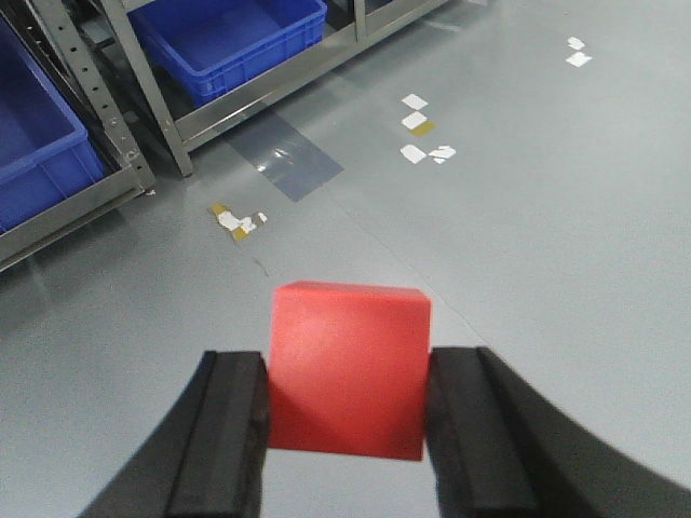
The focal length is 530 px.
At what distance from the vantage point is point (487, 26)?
74.09 inches

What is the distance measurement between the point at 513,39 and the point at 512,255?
3.000 feet

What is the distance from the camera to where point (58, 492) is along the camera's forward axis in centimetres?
100.6

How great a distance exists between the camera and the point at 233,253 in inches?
52.82

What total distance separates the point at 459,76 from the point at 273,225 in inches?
32.80

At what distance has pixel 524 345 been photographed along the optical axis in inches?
46.51

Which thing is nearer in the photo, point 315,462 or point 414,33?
point 315,462

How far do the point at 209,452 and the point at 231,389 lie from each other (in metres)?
0.02

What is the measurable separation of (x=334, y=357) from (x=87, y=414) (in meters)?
1.13

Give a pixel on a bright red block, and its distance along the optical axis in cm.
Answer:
[348,378], 11.0 cm

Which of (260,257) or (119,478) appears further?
(260,257)

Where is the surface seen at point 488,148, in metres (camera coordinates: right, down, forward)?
(0.417, -0.263, 1.543)

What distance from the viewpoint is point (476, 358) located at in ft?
0.37

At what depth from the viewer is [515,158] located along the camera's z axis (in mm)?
1513

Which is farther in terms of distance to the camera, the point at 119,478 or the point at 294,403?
the point at 294,403

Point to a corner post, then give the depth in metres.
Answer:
[164,121], 1.291 metres

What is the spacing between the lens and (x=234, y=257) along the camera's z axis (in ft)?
4.39

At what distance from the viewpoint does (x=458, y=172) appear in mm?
1524

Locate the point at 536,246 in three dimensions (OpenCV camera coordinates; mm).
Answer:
(477, 19, 1329)
